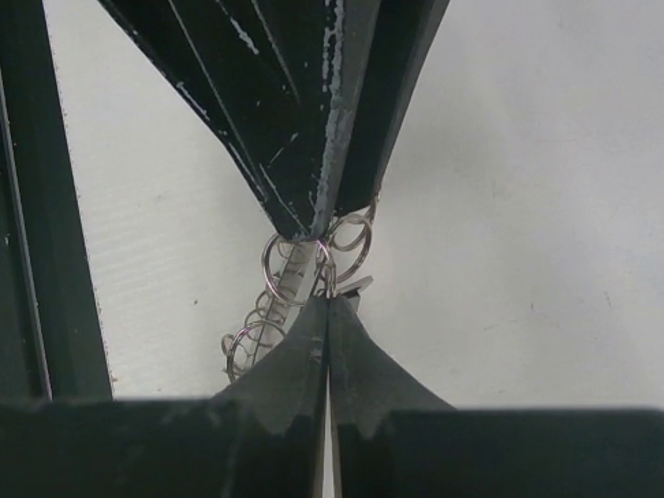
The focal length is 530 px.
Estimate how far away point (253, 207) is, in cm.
29.2
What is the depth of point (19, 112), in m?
0.300
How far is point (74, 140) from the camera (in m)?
0.296
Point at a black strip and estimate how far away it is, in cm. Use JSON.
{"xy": [59, 257], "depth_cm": 28.3}
